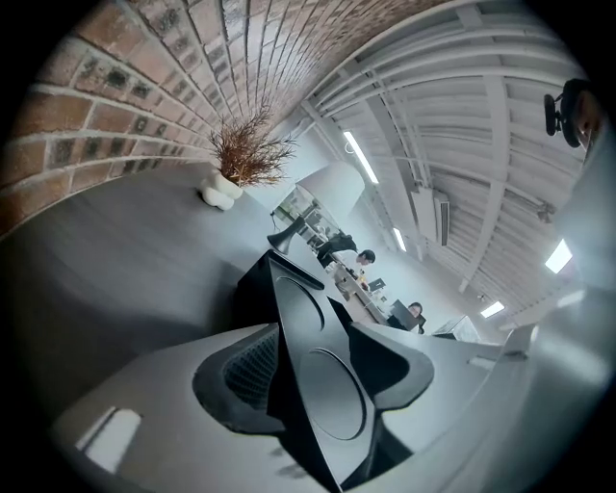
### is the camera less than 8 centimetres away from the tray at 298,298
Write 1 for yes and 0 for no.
0

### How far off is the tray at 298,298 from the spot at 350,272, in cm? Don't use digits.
One hundred seventy-four centimetres.

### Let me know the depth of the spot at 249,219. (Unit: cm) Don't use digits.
Forty-nine centimetres.

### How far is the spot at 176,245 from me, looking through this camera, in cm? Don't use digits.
Sixteen centimetres.

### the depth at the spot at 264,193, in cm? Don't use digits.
Three hundred twenty-nine centimetres.

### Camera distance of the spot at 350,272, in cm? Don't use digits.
One hundred eighty-three centimetres.

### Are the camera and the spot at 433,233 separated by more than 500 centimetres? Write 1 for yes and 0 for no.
0

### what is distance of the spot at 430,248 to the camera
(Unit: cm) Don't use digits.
Three hundred fifty-five centimetres.

